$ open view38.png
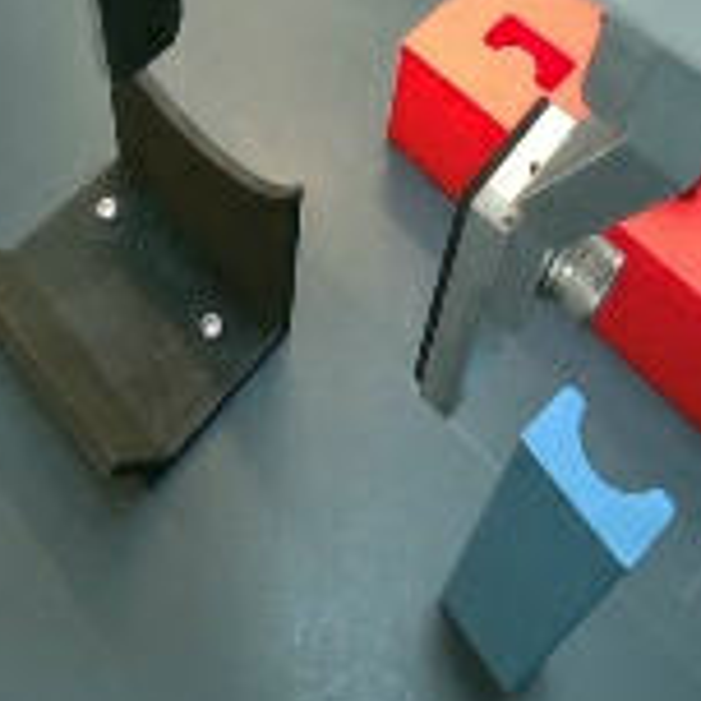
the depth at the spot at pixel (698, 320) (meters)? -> about 0.325 metres
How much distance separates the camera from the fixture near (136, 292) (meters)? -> about 0.333 metres
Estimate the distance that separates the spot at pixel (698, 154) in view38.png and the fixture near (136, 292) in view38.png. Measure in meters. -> about 0.281 metres
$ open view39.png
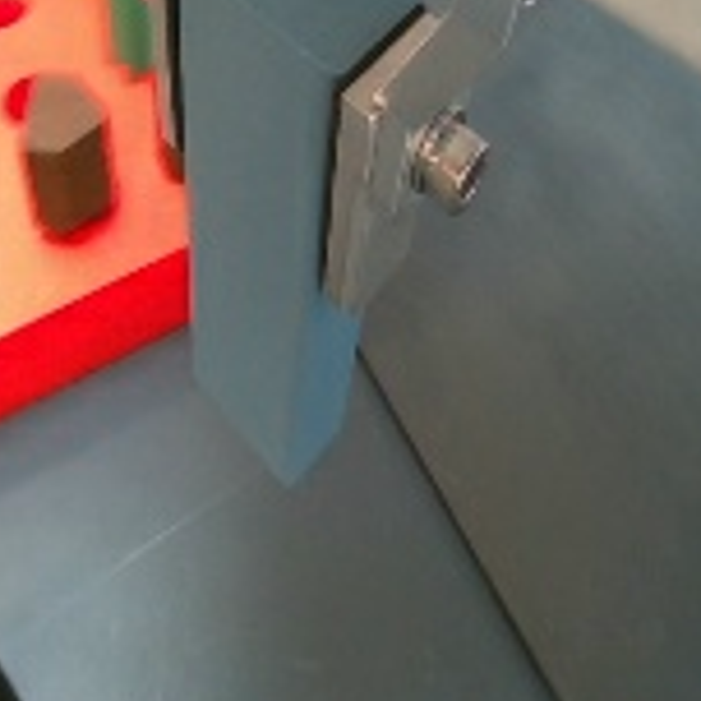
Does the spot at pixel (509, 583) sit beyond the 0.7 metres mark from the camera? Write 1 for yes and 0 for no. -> 0
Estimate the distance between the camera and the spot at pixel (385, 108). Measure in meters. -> about 0.109 metres
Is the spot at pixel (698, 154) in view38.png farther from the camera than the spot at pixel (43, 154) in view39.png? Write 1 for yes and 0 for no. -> 0
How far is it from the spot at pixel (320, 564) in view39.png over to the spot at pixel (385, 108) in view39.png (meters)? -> about 0.264 metres
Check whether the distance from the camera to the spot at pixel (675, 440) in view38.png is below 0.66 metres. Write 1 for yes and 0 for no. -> 1
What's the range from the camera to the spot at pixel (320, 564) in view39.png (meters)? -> about 0.350 metres
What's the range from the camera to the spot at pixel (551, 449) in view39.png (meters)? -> about 0.342 metres
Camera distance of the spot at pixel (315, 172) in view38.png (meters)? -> about 0.389 metres
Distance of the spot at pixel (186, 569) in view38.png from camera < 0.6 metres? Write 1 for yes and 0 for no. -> 1
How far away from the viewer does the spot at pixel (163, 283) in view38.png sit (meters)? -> about 0.337 metres
